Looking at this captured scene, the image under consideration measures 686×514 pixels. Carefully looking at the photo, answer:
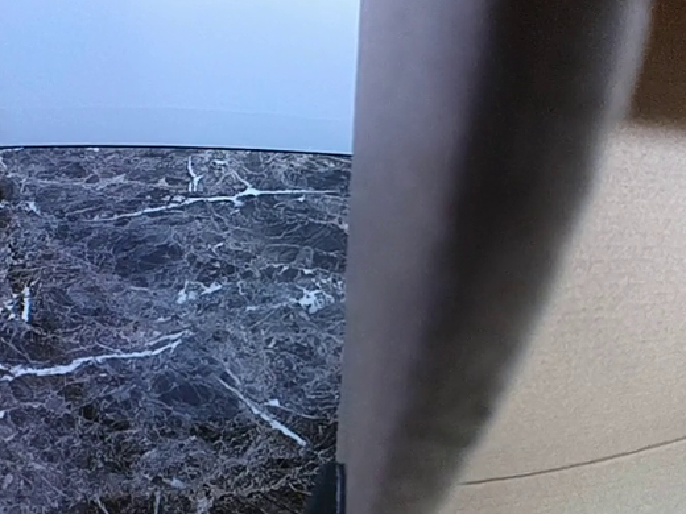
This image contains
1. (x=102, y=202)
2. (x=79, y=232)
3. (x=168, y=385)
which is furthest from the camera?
(x=102, y=202)

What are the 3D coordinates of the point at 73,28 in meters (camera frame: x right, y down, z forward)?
(-0.318, -0.264, 0.417)

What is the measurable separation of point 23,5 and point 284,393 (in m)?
0.514

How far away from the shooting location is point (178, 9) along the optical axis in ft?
1.446

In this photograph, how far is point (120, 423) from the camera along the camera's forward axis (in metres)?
0.291

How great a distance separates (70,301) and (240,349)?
161 millimetres

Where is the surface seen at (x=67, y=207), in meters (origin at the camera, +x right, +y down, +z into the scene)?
(-0.296, -0.051, 0.423)

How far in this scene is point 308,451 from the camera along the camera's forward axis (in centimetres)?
31.5

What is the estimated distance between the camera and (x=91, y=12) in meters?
0.411

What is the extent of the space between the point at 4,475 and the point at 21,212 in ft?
0.927

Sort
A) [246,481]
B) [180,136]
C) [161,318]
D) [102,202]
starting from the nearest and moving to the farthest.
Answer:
[246,481]
[161,318]
[102,202]
[180,136]

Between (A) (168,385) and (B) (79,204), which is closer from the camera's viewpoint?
(A) (168,385)

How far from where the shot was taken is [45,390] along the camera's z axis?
0.948 ft

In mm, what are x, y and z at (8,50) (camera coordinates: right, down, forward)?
(-410, -247, 406)

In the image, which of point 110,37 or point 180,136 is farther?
point 180,136

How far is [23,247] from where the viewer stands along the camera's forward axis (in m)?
0.373

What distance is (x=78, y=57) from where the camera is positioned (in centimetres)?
44.4

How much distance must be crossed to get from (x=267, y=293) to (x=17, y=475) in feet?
0.877

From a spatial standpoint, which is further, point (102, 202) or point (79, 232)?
point (102, 202)

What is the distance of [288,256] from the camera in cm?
45.0

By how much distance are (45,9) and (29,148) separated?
17.7cm

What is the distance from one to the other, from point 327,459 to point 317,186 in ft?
1.081

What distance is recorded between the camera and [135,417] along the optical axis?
0.979ft
